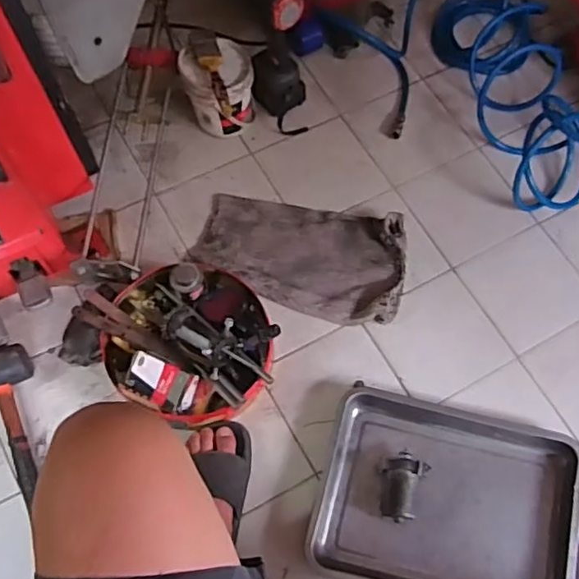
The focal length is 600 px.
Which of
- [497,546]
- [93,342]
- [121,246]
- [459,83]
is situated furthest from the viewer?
[459,83]

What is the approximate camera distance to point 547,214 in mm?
1092

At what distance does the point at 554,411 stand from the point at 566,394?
1.34 inches

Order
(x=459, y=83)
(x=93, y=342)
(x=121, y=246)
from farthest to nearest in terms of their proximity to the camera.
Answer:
1. (x=459, y=83)
2. (x=121, y=246)
3. (x=93, y=342)

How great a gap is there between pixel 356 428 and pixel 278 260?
324 mm

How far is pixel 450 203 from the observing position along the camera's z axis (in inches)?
43.84

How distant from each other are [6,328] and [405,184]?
72.7 cm

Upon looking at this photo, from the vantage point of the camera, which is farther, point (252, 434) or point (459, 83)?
point (459, 83)

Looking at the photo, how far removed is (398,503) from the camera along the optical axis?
0.85m

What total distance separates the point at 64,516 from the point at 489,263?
32.60 inches

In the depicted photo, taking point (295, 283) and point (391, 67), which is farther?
point (391, 67)

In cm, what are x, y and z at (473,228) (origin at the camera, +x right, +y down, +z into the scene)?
(33.9, -10.8, 109.6)

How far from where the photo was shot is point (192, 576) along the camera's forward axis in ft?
1.40

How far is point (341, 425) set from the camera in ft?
3.01

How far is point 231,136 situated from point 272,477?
0.65m

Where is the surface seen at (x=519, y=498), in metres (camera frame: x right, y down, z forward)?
(0.360, 0.328, 0.885)

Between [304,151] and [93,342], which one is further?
[304,151]

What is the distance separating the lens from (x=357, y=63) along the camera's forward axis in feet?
4.21

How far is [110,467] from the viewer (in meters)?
0.43

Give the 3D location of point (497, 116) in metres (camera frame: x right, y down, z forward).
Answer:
(0.424, -0.346, 1.238)

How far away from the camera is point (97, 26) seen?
985 mm

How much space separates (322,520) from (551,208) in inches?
27.21

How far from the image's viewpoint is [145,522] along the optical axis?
0.42 m
